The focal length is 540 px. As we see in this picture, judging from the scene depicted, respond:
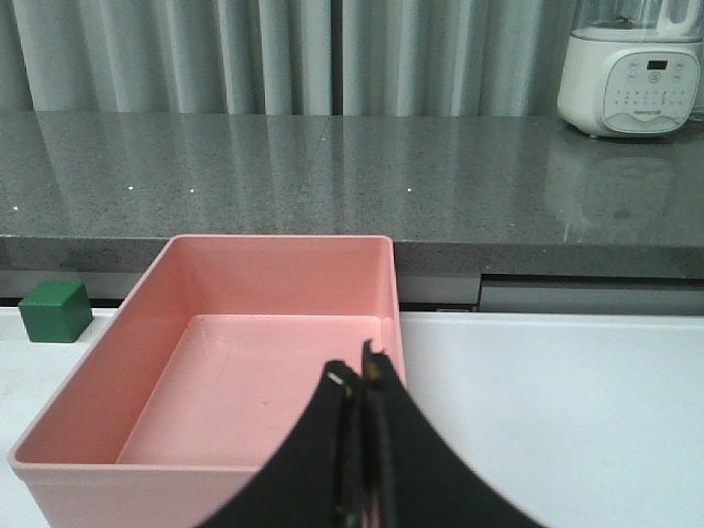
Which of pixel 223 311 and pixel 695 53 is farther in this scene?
pixel 695 53

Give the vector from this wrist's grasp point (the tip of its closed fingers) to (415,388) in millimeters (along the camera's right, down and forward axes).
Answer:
(61, 101, 406)

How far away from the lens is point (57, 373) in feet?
1.776

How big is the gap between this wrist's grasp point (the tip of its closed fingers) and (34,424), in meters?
0.312

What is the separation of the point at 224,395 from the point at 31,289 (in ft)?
1.004

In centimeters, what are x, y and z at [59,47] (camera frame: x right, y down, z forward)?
(-60.8, -42.8, 115.2)

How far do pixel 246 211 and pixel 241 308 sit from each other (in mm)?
127

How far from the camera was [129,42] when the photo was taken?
1135mm

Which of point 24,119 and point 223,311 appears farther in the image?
point 24,119

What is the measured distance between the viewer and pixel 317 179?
784 mm

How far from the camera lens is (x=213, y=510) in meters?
0.332

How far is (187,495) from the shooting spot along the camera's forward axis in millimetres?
325

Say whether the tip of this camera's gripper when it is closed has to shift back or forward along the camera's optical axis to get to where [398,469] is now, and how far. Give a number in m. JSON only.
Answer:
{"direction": "back", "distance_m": 0.043}

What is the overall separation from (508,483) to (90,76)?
1184 millimetres

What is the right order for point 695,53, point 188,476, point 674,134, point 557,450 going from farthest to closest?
point 674,134
point 695,53
point 557,450
point 188,476

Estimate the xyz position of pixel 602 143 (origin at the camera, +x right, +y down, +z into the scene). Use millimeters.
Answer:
(443, -188, 952)

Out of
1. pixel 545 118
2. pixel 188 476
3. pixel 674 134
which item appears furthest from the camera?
pixel 545 118

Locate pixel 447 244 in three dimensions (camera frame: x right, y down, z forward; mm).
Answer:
(110, -7, 604)

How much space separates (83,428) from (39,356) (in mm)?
215

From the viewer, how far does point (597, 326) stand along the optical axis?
0.614 m

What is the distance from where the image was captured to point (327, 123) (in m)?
1.079

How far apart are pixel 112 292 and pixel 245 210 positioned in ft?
0.600

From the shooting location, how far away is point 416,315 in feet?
2.081

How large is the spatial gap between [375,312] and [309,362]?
0.360 feet

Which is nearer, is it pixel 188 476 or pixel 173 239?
pixel 188 476

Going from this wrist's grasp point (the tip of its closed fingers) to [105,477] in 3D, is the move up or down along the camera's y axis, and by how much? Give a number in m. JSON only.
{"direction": "down", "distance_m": 0.100}

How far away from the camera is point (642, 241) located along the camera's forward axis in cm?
60.2
